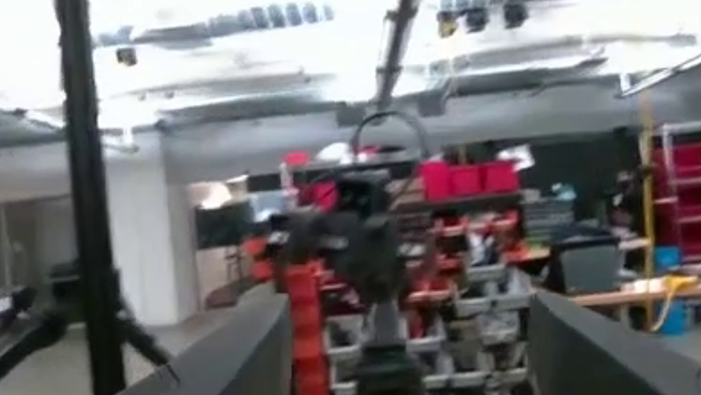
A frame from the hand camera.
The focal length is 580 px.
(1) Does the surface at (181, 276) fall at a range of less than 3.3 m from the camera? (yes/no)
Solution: No.
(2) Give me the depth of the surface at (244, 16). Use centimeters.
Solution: 442.1 cm.
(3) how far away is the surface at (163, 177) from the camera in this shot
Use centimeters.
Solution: 541.4 cm.
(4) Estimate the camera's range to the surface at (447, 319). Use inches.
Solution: 95.7 in.
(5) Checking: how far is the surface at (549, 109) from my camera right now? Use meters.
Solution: 5.401 m.
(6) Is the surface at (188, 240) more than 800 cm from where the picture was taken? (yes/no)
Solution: No.
